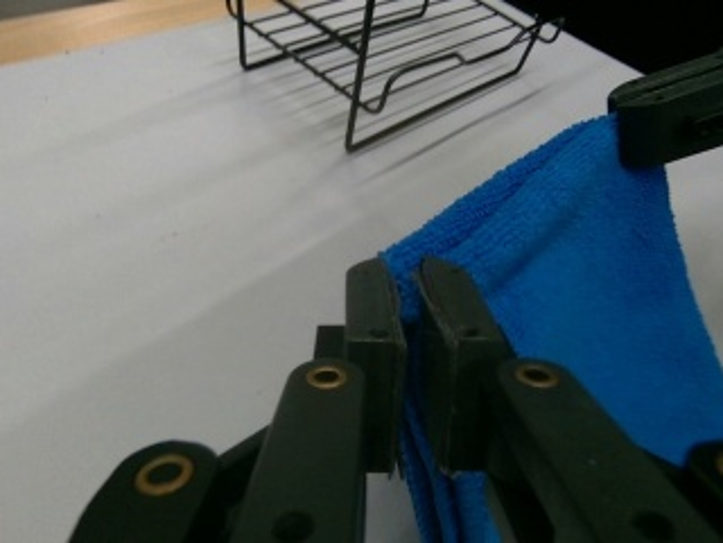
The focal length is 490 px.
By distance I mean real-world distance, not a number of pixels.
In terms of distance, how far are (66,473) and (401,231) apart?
0.594 feet

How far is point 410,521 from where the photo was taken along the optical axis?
17.3 cm

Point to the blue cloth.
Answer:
(595,295)

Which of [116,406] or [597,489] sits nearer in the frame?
[597,489]

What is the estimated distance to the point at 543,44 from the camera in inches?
17.72

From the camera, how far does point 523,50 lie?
432 mm

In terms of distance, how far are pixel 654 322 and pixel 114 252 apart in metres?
0.23

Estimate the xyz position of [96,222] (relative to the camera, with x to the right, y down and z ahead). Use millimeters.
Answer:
(-127, -23, 232)

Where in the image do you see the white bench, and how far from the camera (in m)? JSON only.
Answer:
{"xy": [98, 247], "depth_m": 0.224}

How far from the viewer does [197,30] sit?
1.188 ft

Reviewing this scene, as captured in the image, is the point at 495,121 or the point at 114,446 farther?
the point at 495,121

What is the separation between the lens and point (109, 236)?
0.23 meters

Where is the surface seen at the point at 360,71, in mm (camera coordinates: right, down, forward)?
(-1, -105, 257)

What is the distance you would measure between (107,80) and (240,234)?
0.15m

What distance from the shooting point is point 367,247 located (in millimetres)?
253

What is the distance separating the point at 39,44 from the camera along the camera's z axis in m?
0.35

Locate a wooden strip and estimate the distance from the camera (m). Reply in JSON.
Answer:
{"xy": [21, 44], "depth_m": 0.345}

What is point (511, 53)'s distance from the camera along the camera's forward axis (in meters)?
0.42

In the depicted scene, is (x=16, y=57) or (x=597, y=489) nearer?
(x=597, y=489)

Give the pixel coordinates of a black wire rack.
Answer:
(382,44)

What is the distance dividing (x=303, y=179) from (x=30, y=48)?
0.24 metres
